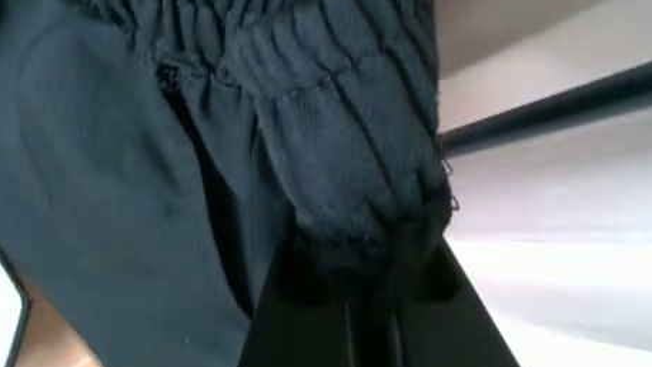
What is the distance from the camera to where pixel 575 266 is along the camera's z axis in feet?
2.033

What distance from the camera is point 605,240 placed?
0.562m

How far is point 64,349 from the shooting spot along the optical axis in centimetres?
99.0

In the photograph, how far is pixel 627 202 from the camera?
1.678ft

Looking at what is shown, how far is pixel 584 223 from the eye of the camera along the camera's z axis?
0.582 metres

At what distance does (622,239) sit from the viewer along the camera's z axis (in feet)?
1.765

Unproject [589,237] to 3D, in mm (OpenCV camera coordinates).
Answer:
(328, 68, 584)

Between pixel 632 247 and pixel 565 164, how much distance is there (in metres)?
0.117

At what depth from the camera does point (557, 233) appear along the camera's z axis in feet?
2.070

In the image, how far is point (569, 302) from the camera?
2.155 feet

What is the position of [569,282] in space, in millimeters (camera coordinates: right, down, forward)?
(333, 135, 641)

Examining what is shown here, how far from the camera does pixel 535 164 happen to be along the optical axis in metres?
0.601

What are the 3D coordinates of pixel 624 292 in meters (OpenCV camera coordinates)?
(0.361, 0.132, 0.568)
